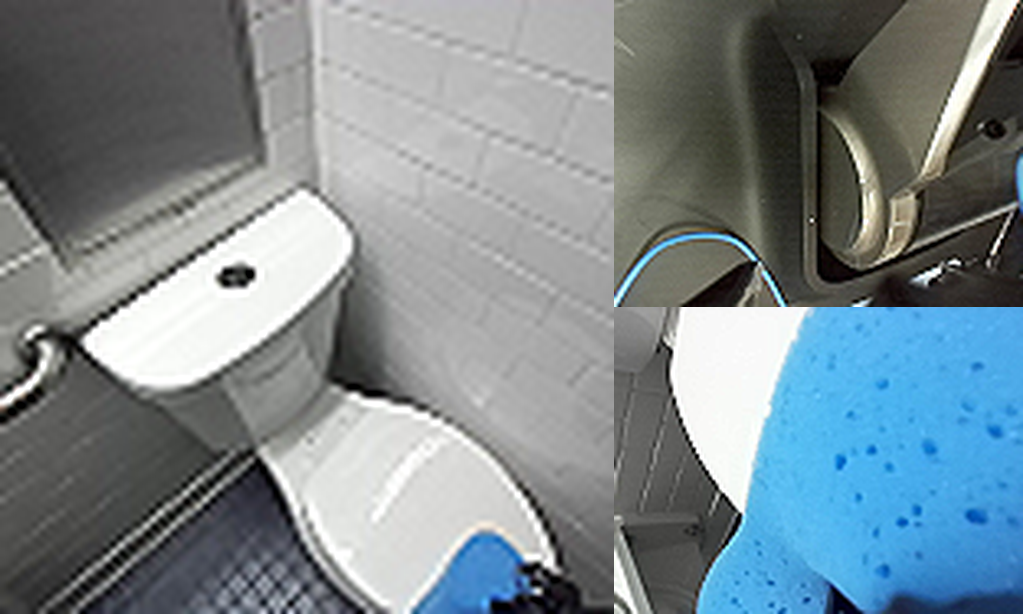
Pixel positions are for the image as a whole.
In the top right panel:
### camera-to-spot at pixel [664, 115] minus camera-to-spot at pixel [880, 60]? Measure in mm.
23 millimetres.

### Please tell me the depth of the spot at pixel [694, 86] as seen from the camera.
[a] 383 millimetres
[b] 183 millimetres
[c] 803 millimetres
b

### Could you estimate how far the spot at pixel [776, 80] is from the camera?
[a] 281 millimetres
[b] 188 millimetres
b

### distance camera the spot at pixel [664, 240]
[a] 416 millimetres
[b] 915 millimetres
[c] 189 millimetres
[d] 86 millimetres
c

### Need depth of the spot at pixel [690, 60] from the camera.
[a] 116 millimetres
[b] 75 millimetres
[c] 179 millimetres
c

